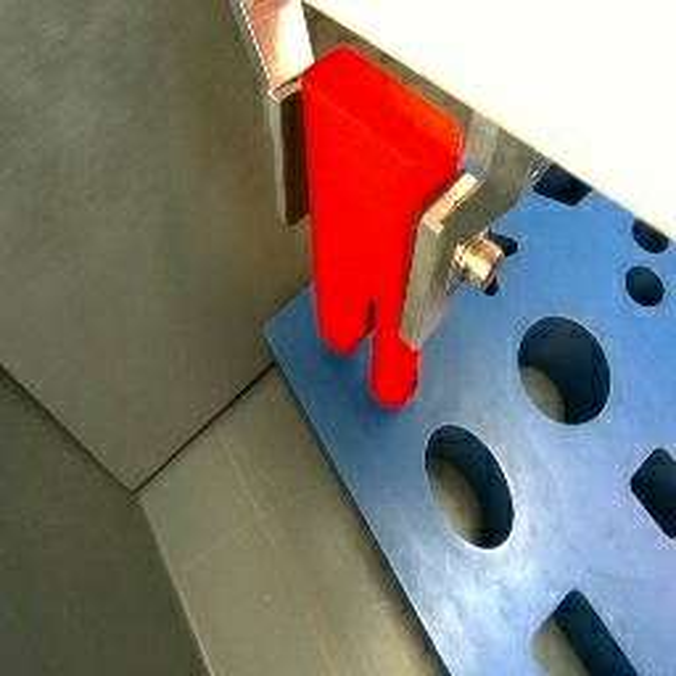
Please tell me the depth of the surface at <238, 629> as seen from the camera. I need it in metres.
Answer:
About 0.218 m.
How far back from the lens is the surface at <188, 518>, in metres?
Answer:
The camera is 0.239 m from the surface at <188, 518>.
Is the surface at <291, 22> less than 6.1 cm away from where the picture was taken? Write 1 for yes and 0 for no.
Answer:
0
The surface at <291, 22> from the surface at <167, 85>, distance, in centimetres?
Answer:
Roughly 11.2 cm in a straight line.
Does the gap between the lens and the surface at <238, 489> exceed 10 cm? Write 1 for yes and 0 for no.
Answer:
1
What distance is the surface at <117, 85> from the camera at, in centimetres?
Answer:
About 20.0 cm.
